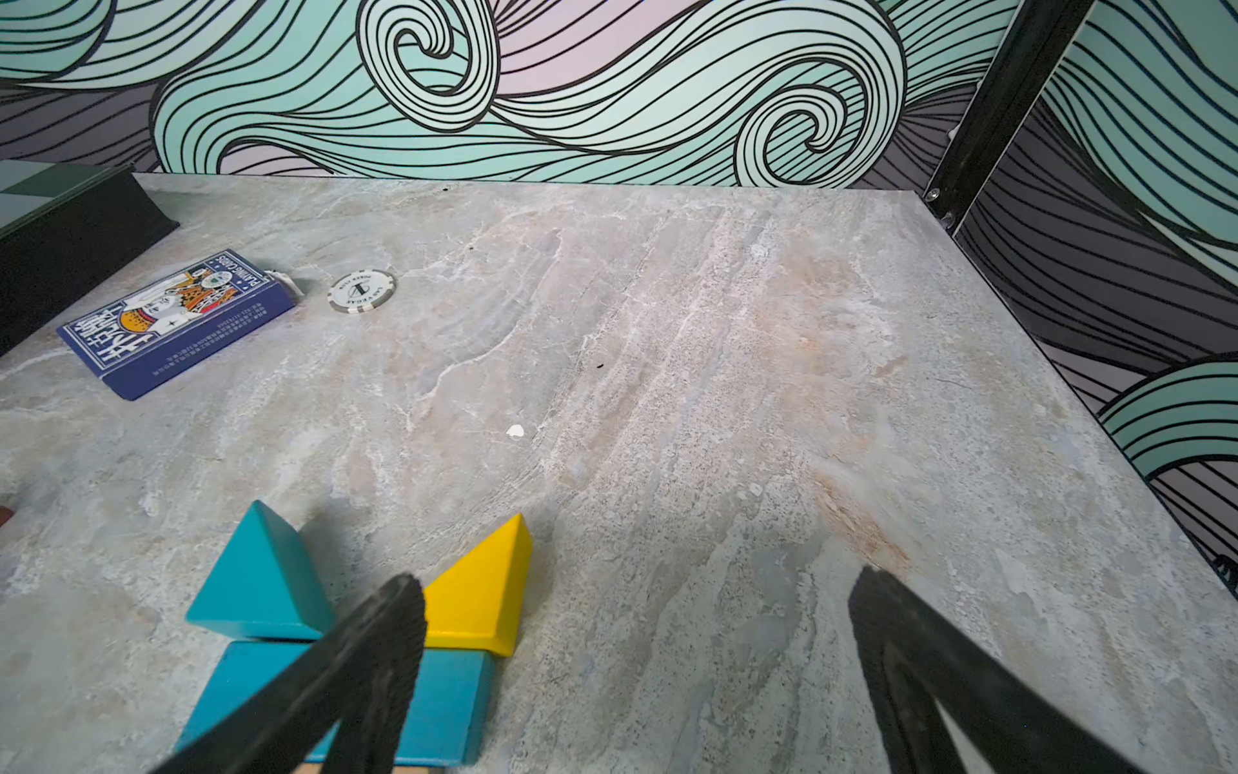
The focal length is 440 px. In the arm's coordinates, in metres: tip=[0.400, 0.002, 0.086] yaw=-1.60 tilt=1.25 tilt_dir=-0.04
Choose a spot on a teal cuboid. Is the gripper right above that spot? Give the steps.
Teal cuboid: pixel (442, 703)
Going straight down, the gripper lands at: (626, 708)
Gap right in the picture ≈ -0.059 m
Gap up in the picture ≈ -0.002 m
Picture right, in the arm's axes = (cos(yaw), sin(yaw)) = (cos(-1.60), sin(-1.60)) = (-0.029, -1.000)
Picture up, in the arm's axes = (-sin(yaw), cos(yaw)) = (1.000, -0.029)
Move = gap right × picture right + gap up × picture up = -0.059 × (-0.029, -1.000) + (-0.002) × (1.000, -0.029) = (0.000, 0.059) m
Target = tip + move = (0.400, 0.002) + (0.000, 0.059) = (0.400, 0.061) m
Distance to move = √(0.000² + 0.059²) = 0.059 m
Lined up (within 0.02 m)? 0.059 ≥ 0.02, so no
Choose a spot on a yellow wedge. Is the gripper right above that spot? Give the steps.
Yellow wedge: pixel (485, 589)
Going straight down, the gripper lands at: (626, 708)
Gap right in the picture ≈ -0.051 m
Gap up in the picture ≈ 0.029 m
Picture right, in the arm's axes = (cos(yaw), sin(yaw)) = (cos(-1.60), sin(-1.60)) = (-0.029, -1.000)
Picture up, in the arm's axes = (-sin(yaw), cos(yaw)) = (1.000, -0.029)
Move = gap right × picture right + gap up × picture up = -0.051 × (-0.029, -1.000) + 0.029 × (1.000, -0.029) = (0.030, 0.050) m
Target = tip + move = (0.400, 0.002) + (0.030, 0.050) = (0.430, 0.052) m
Distance to move = √(0.030² + 0.050²) = 0.058 m
Lined up (within 0.02 m)? 0.058 ≥ 0.02, so no
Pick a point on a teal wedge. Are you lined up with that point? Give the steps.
Teal wedge: pixel (262, 576)
Going straight down, the gripper lands at: (626, 708)
Gap right in the picture ≈ -0.127 m
Gap up in the picture ≈ 0.029 m
Picture right, in the arm's axes = (cos(yaw), sin(yaw)) = (cos(-1.60), sin(-1.60)) = (-0.029, -1.000)
Picture up, in the arm's axes = (-sin(yaw), cos(yaw)) = (1.000, -0.029)
Move = gap right × picture right + gap up × picture up = -0.127 × (-0.029, -1.000) + 0.029 × (1.000, -0.029) = (0.033, 0.126) m
Target = tip + move = (0.400, 0.002) + (0.033, 0.126) = (0.433, 0.128) m
Distance to move = √(0.033² + 0.126²) = 0.130 m
Lined up (within 0.02 m)? 0.130 ≥ 0.02, so no
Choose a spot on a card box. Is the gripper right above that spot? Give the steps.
Card box: pixel (178, 321)
Going straight down, the gripper lands at: (626, 708)
Gap right in the picture ≈ -0.255 m
Gap up in the picture ≈ 0.162 m
Picture right, in the arm's axes = (cos(yaw), sin(yaw)) = (cos(-1.60), sin(-1.60)) = (-0.029, -1.000)
Picture up, in the arm's axes = (-sin(yaw), cos(yaw)) = (1.000, -0.029)
Move = gap right × picture right + gap up × picture up = -0.255 × (-0.029, -1.000) + 0.162 × (1.000, -0.029) = (0.169, 0.250) m
Target = tip + move = (0.400, 0.002) + (0.169, 0.250) = (0.569, 0.252) m
Distance to move = √(0.169² + 0.250²) = 0.302 m
Lined up (within 0.02 m)? 0.302 ≥ 0.02, so no
